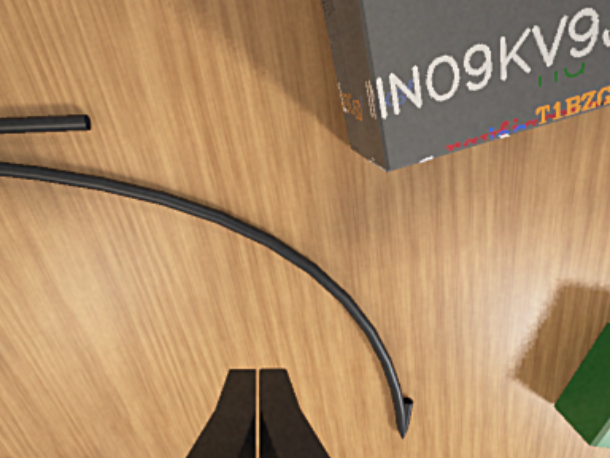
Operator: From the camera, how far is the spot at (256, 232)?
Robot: 0.145 m.
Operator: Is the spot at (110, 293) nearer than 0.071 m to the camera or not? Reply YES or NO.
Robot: NO.
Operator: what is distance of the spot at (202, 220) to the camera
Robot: 0.146 m.
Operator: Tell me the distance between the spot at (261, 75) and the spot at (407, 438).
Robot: 0.181 m.
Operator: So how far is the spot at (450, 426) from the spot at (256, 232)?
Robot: 0.143 m.
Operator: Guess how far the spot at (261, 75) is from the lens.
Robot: 0.133 m.
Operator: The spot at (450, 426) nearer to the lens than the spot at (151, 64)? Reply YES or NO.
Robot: NO.
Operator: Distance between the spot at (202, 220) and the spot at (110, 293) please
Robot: 0.051 m.
